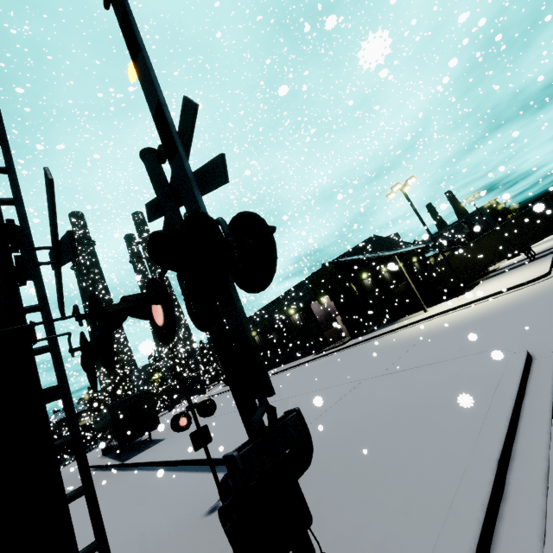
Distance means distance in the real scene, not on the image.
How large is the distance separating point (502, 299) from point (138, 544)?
18666mm

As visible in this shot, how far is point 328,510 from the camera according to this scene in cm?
420

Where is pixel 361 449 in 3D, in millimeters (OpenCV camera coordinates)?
(1709, 3478, 5551)

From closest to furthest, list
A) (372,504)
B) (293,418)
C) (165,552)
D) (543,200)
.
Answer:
(293,418), (372,504), (165,552), (543,200)

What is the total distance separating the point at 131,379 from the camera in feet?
246

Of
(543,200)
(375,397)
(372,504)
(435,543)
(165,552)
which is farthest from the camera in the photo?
(543,200)

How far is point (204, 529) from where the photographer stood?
5.31 m

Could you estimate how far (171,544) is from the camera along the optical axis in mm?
5277

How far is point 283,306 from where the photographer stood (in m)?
34.4

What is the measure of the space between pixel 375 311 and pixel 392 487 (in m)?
26.8

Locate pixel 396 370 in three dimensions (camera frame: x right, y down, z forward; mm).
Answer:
(4277, 3351, 9883)

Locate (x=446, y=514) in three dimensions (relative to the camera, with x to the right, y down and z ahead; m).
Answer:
(1.96, 2.74, 3.19)

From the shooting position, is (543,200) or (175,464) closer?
(175,464)

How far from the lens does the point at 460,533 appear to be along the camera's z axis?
113 inches

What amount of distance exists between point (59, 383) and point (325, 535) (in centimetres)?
385

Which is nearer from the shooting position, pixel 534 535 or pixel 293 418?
pixel 293 418

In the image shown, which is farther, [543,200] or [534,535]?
[543,200]

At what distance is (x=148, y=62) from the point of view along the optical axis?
112 inches

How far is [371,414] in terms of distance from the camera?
7105 mm

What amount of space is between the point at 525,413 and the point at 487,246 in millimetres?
26298

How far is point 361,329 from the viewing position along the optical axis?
26688 mm

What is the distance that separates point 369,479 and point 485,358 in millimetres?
5046

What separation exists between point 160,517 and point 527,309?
47.9 ft
